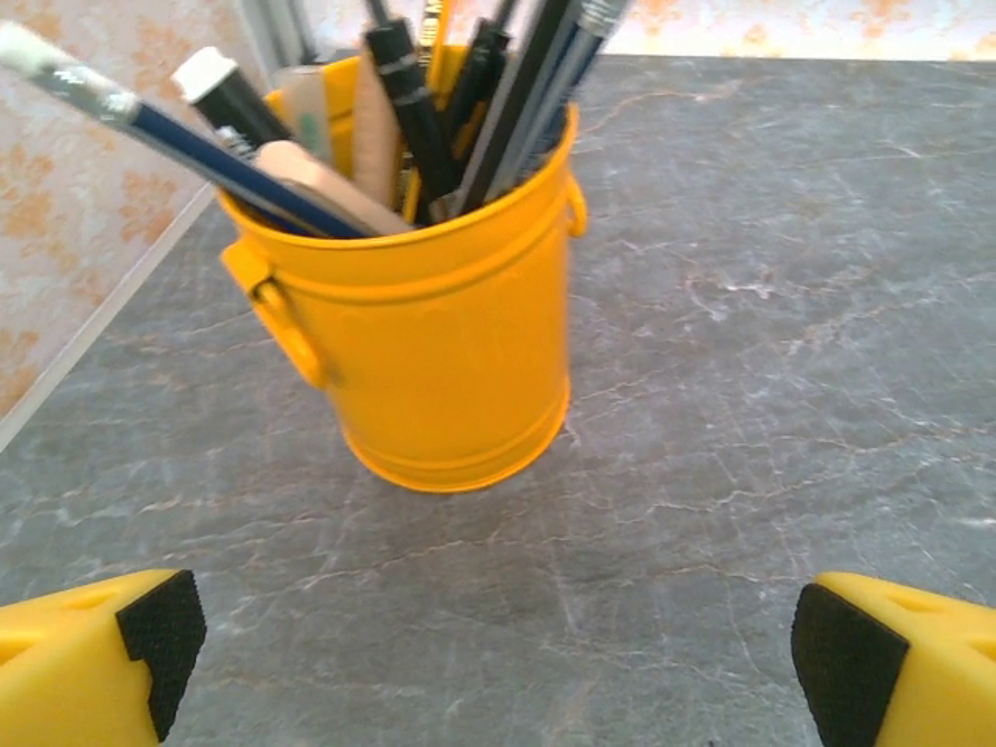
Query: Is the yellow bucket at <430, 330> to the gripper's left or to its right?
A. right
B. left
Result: B
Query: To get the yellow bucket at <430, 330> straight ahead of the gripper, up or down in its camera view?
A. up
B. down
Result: A
